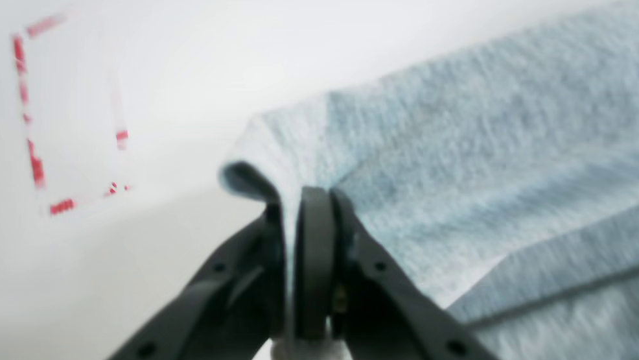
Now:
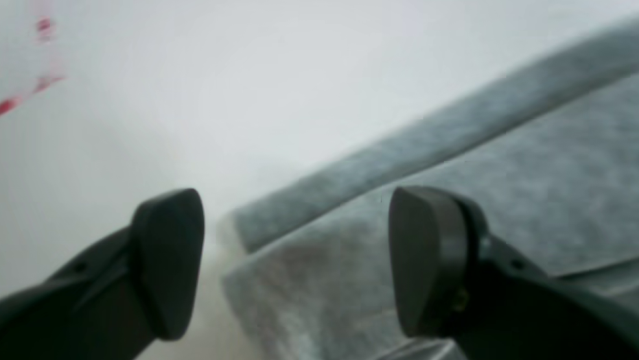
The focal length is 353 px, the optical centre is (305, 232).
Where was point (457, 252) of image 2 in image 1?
moved
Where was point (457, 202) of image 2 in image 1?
on the gripper
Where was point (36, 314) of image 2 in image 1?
on the gripper
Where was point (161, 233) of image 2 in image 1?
on the gripper
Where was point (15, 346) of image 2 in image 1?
on the gripper
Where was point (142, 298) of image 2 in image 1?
on the gripper
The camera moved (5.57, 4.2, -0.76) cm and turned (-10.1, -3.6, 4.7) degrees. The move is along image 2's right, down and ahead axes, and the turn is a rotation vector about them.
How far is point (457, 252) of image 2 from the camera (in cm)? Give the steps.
Same point in image 1: it moved, so can't triangulate
Depth by eye ≈ 7.3 cm
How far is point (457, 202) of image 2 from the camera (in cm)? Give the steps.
Same point in image 1: it moves with the camera, so can't triangulate
Depth by eye ≈ 8.0 cm
